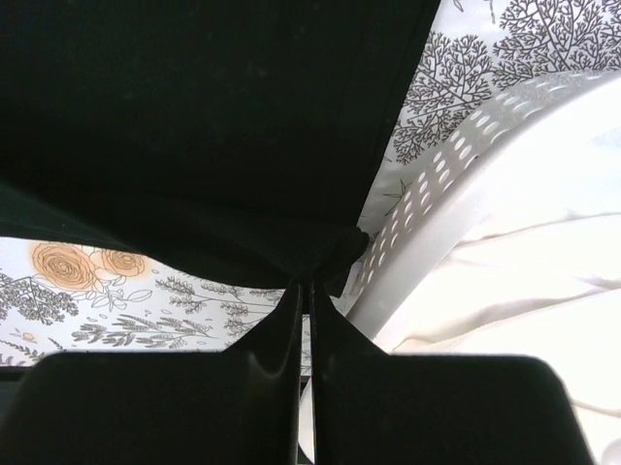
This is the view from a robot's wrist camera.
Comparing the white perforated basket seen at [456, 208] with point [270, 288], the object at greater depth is point [270, 288].
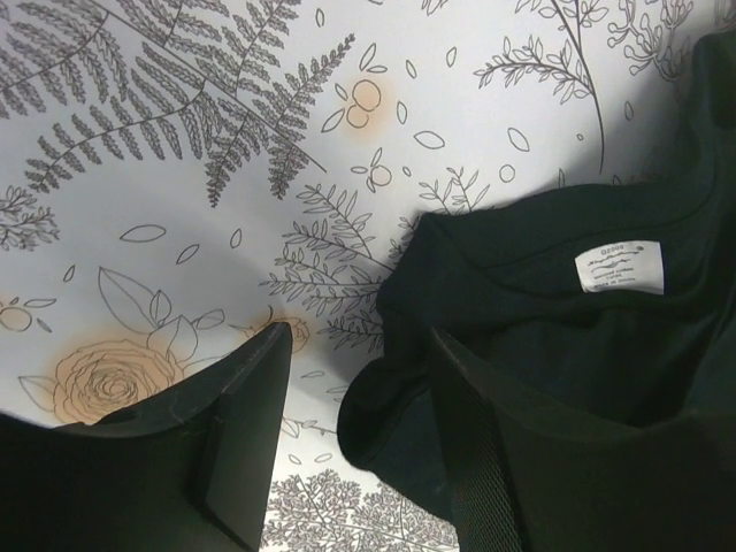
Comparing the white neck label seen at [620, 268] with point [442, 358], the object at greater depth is the white neck label seen at [620, 268].
